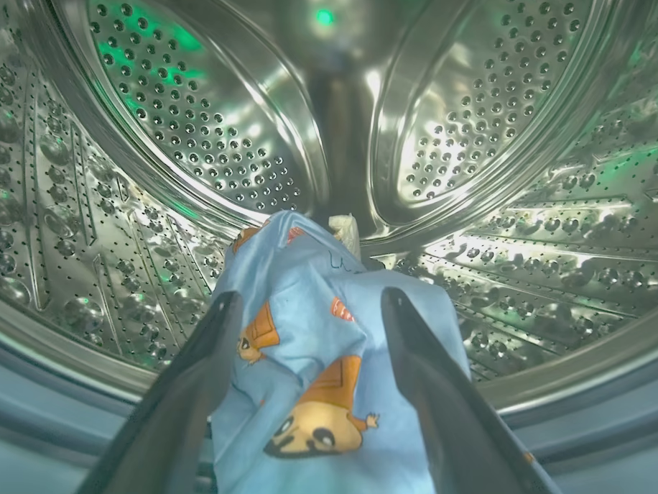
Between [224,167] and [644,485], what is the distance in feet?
1.23

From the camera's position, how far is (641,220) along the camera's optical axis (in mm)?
247

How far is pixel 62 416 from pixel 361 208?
0.33 m

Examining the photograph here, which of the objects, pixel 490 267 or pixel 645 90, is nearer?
pixel 645 90

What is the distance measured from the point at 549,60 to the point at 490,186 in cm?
12.6

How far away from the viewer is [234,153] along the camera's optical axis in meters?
0.36

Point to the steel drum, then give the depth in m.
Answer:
(508, 130), 0.348 m

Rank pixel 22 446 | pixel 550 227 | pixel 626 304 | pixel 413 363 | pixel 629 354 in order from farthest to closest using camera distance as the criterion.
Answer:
pixel 550 227 > pixel 626 304 > pixel 629 354 > pixel 22 446 > pixel 413 363

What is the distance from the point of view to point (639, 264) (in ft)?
0.79

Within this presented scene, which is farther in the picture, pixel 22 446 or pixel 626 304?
pixel 626 304

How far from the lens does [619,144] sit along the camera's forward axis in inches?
10.83

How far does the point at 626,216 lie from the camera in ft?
0.85

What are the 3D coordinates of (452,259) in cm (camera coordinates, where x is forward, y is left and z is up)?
(37.6, -13.2, -1.3)

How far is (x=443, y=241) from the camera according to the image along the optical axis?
0.39 meters

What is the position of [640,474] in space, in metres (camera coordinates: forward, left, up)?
(0.121, -0.110, -0.081)

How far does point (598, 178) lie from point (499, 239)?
0.317 ft

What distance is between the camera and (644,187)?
25.1 cm

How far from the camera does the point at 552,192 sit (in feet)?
1.06
